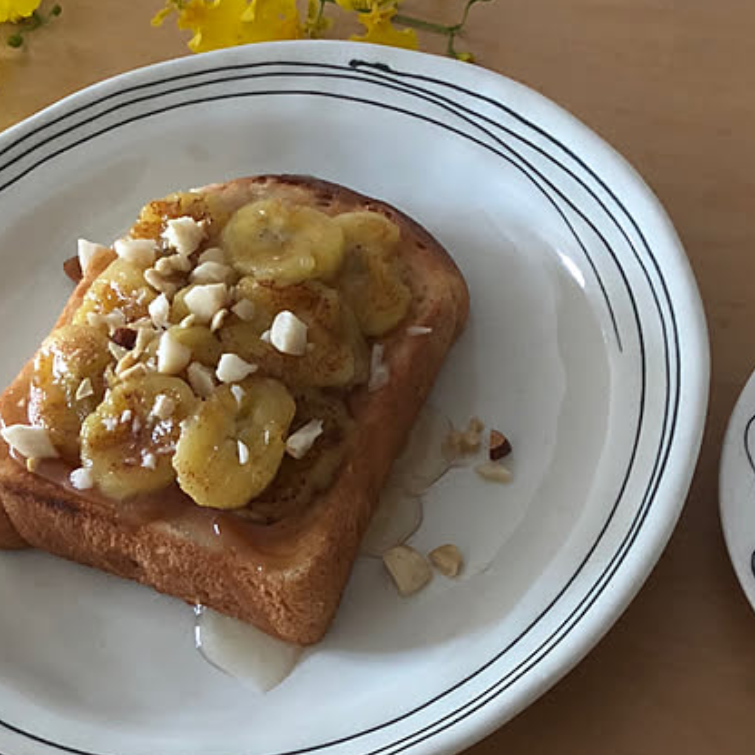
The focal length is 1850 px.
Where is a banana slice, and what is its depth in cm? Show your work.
Pixel: (320, 338)
Edges: (231, 316), (367, 360)
Size in pixels = √((367 - 231)² + (360 - 316)²) = 143 px
Actual size ≈ 3.9 cm
Distance = focal length · actual size / size in pixels = 1850 · 3.9 / 143 = 50.5 cm
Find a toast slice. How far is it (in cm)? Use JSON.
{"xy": [302, 498], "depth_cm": 50.4}
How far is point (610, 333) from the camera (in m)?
0.53
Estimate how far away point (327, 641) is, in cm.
49.8
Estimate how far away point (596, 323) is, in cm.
53.0
